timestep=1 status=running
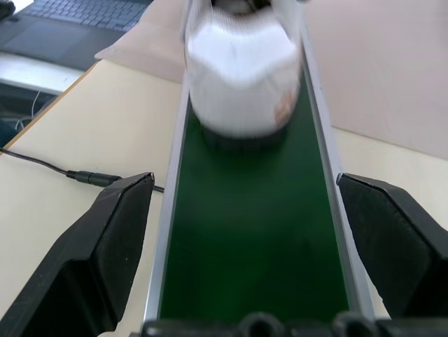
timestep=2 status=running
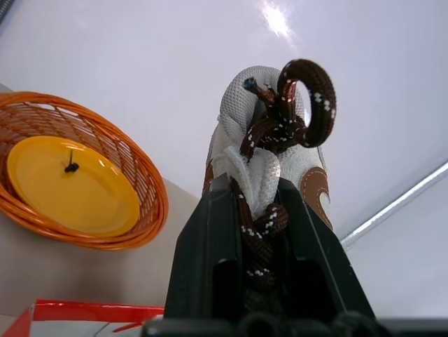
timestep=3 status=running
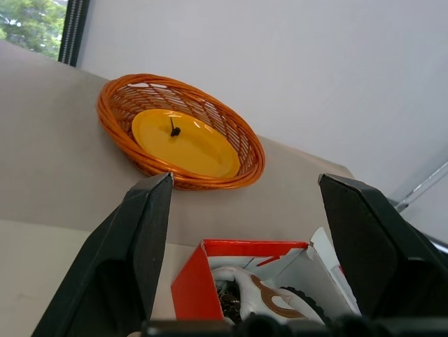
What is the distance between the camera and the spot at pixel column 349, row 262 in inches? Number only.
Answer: 3.2
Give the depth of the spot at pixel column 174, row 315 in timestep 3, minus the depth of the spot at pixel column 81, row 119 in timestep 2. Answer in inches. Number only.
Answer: -7.1
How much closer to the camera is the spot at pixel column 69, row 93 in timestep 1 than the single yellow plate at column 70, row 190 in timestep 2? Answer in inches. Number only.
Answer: 3.6
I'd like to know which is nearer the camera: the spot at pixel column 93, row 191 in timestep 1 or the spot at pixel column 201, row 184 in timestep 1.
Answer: spot at pixel column 201, row 184 in timestep 1
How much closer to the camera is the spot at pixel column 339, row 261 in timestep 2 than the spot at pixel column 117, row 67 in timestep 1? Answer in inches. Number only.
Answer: 10.2
